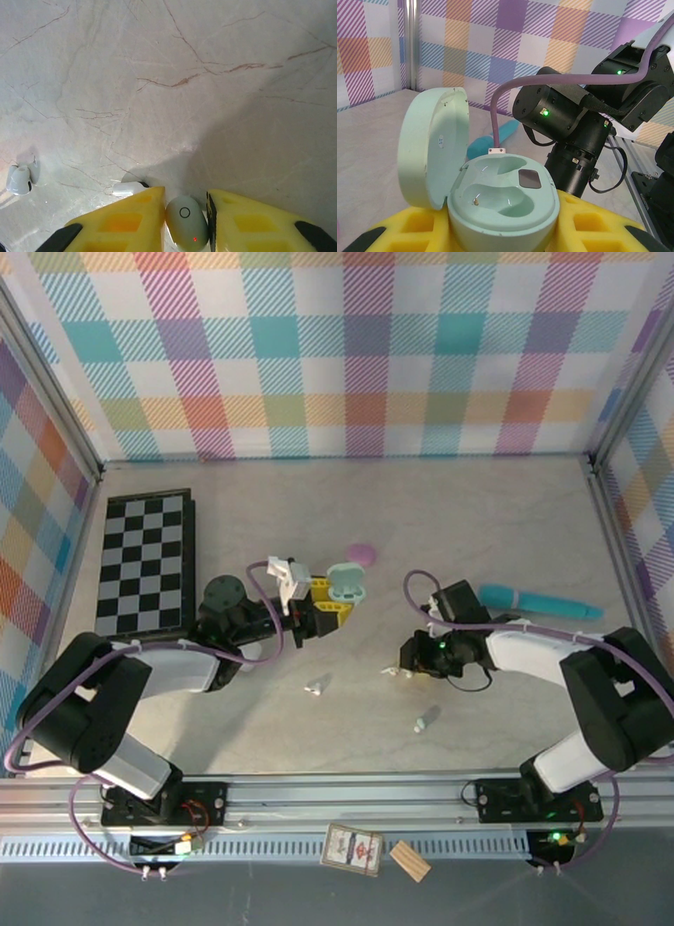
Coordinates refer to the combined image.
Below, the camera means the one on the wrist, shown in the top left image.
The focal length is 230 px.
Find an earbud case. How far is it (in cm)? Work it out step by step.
Pixel: (187, 224)
Edge pixels: (169, 231), (204, 217)
Size in the image = √((204 - 169)² + (231 - 217)²) = 38 px
Real size ≈ 1.4 cm
Distance from the camera = focal length × real size / size in the image = 230 × 1.4 / 38 = 8.5 cm
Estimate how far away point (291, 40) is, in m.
0.06
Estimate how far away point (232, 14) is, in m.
0.07
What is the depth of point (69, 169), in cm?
15.2
